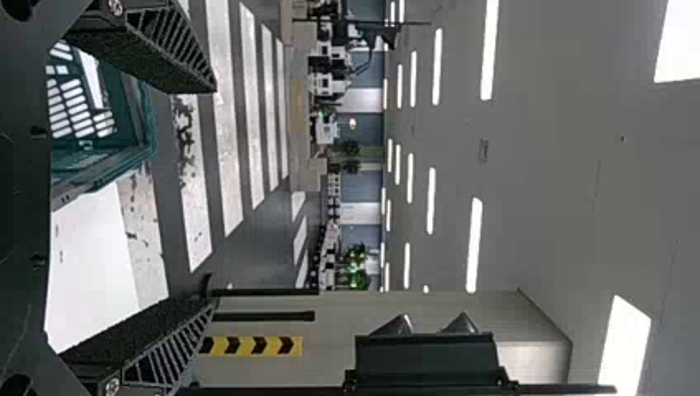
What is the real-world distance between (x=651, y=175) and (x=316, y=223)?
32.120ft

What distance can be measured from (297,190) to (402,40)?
566.8 centimetres

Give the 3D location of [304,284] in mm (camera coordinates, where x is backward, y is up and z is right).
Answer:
(-8187, -2023, -1041)

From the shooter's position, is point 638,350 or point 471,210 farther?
point 471,210

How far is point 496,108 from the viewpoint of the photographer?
3.782 m

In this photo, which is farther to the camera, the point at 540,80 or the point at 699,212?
the point at 540,80

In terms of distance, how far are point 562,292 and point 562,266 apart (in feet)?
0.640

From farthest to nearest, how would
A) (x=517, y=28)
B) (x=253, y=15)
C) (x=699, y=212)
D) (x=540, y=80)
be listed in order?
(x=253, y=15)
(x=517, y=28)
(x=540, y=80)
(x=699, y=212)

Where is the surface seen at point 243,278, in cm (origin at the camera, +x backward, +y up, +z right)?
(-380.0, -87.1, -113.3)

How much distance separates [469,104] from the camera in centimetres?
459.5

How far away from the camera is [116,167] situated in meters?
0.369

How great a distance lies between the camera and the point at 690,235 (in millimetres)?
1613

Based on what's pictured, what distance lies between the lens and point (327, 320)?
2.803 metres

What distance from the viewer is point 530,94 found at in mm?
3058

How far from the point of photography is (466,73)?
4747 millimetres

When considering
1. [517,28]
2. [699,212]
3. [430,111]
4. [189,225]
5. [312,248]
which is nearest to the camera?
[699,212]

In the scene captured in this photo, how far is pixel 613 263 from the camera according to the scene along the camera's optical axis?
6.868 feet

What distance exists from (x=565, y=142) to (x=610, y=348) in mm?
1376

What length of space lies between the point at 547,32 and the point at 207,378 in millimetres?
3668

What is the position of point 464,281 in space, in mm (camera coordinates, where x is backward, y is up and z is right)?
(-4735, -1129, 1517)

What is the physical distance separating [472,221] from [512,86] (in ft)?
5.598

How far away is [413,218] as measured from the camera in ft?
27.113

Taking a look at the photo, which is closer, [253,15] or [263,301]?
[263,301]
